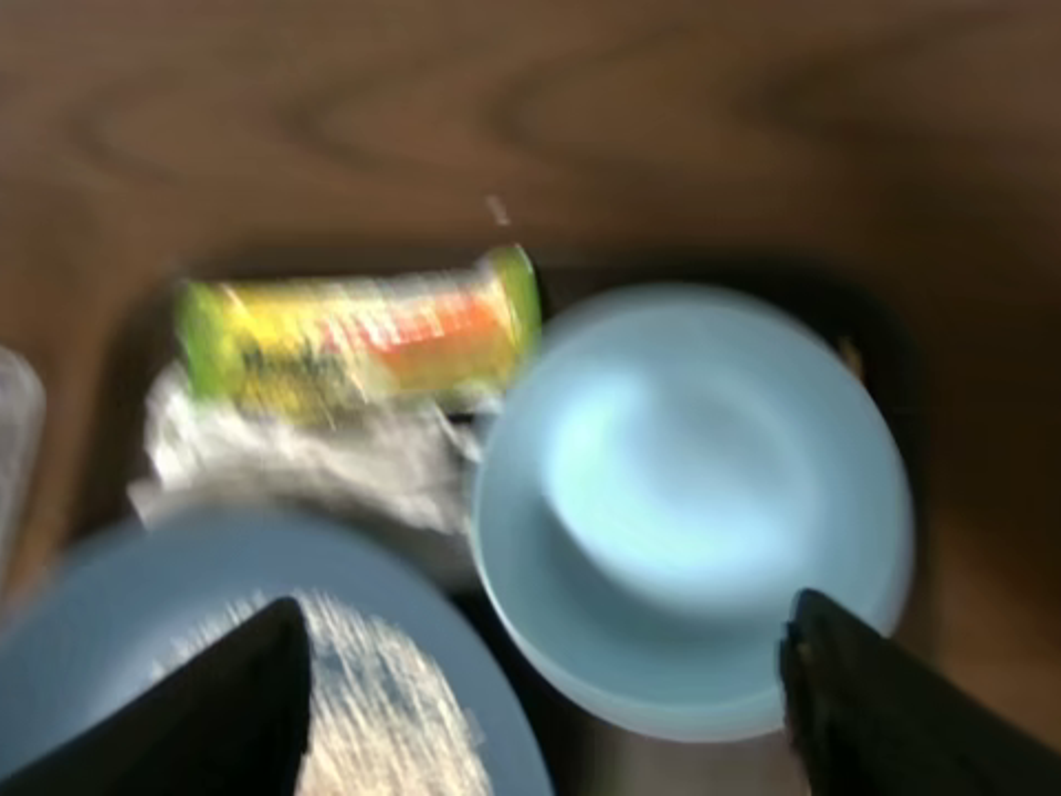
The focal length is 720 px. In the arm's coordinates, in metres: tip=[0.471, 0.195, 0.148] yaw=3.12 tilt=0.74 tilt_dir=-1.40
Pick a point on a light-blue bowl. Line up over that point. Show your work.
Light-blue bowl: at (697, 487)
Spot straight below the gripper: (608, 632)
Error right in the image ≈ 0.030 m
Error up in the image ≈ 0.048 m
Image right, in the arm's axes = (cos(yaw), sin(yaw)) = (cos(3.12), sin(3.12)) = (-1.000, 0.022)
Image up, in the arm's axes = (-sin(yaw), cos(yaw)) = (-0.022, -1.000)
Move = error right × image right + error up × image up = 0.030 × (-1.000, 0.022) + 0.048 × (-0.022, -1.000) = (-0.031, -0.047) m
Goal = tip + move = (0.471, 0.195) + (-0.031, -0.047) = (0.440, 0.148) m
Distance to move = √((-0.031)² + (-0.047)²) = 0.056 m
Lined up already (within 0.02 m)? 0.056 ≥ 0.02, so no
